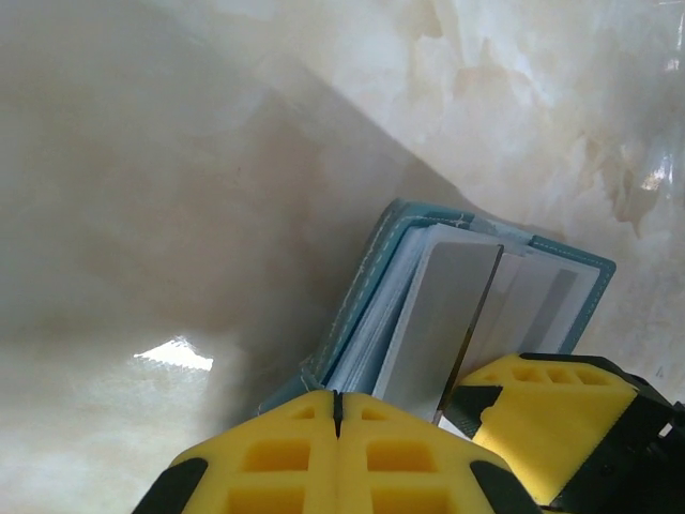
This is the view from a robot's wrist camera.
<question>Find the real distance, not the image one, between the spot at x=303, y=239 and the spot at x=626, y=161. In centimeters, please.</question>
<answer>Around 15.6 centimetres, point to point.</answer>
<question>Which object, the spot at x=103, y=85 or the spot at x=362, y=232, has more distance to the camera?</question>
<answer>The spot at x=362, y=232, it's more distant.</answer>
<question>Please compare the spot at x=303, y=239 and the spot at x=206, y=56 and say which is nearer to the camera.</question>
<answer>The spot at x=206, y=56 is closer.</answer>
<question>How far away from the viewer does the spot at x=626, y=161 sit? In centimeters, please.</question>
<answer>Approximately 18.1 centimetres.</answer>
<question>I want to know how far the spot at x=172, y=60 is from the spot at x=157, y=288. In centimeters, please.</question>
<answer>Best guess: 5.0 centimetres.</answer>
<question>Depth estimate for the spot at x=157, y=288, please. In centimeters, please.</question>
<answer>Close to 9.9 centimetres.</answer>
